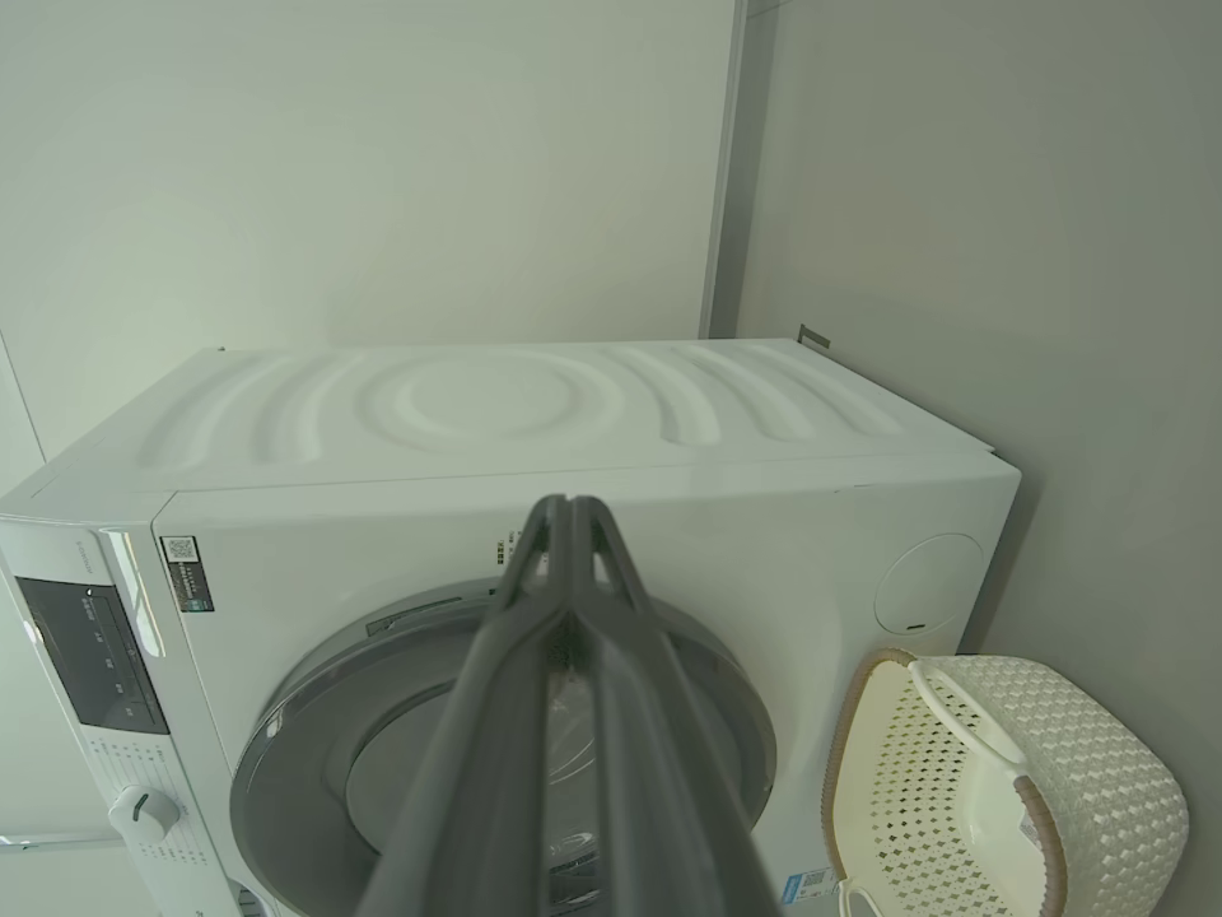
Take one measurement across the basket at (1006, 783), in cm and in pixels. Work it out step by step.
Physical span: about 26.9 cm
Endpoints: (826, 783), (1175, 783)
Span in the image = 1175 - 826 = 349 px
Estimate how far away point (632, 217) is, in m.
0.95
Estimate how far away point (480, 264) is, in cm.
94.1
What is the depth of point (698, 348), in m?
0.80
